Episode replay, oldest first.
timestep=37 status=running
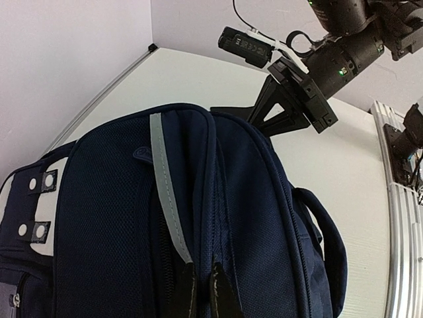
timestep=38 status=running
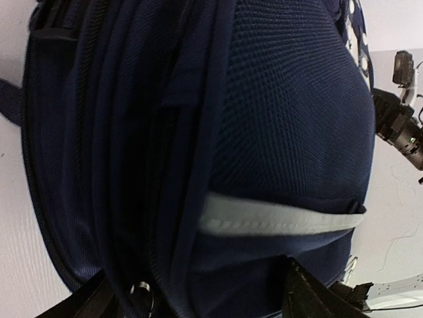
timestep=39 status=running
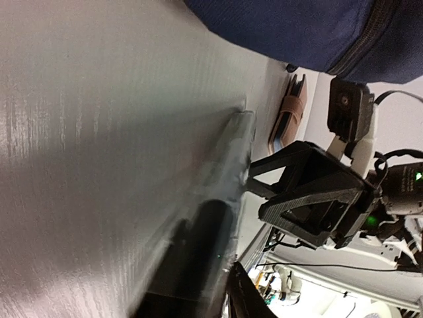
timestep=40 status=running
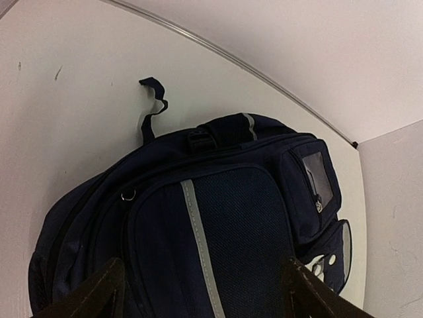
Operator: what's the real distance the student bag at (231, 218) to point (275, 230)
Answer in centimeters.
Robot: 5.4 cm
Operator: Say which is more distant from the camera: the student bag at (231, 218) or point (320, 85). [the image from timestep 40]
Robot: Point (320, 85)
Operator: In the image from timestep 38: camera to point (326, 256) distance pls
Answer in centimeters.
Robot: 12.5 cm
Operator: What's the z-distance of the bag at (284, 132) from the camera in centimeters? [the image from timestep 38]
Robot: 8.5 cm
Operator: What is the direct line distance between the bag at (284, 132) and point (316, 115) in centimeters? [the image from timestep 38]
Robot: 3.1 cm
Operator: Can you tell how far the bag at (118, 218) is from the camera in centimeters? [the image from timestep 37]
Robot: 13.9 cm
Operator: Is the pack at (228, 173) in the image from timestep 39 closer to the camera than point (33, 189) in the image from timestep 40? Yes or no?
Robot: Yes
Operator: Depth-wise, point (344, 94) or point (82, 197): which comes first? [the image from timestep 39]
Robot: Point (82, 197)
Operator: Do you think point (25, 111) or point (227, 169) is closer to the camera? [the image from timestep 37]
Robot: Point (227, 169)
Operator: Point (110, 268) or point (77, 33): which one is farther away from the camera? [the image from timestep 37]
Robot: Point (77, 33)
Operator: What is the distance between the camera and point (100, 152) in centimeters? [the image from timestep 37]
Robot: 17.4 cm
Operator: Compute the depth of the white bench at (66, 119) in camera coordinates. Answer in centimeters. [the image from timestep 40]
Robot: 25.0 cm
